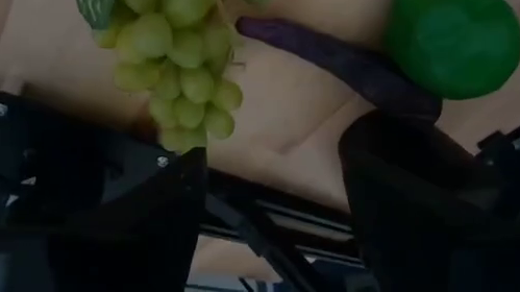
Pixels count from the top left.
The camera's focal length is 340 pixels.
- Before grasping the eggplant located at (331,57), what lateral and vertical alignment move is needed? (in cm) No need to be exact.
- Correction is 4cm to the right and 1cm up.
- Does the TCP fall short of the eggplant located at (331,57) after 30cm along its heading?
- no
